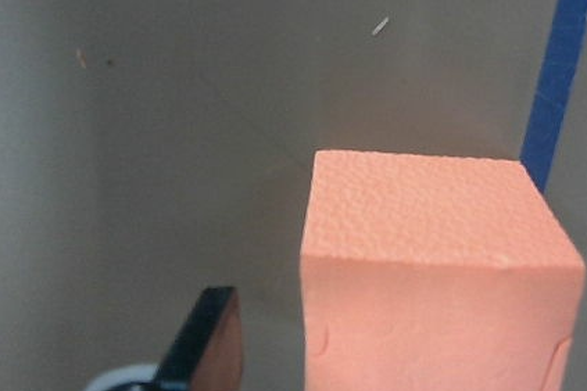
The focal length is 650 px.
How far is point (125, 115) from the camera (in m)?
0.181
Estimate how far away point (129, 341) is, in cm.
20.6
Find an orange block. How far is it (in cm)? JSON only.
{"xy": [444, 272], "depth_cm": 13.2}
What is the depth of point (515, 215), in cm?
15.2
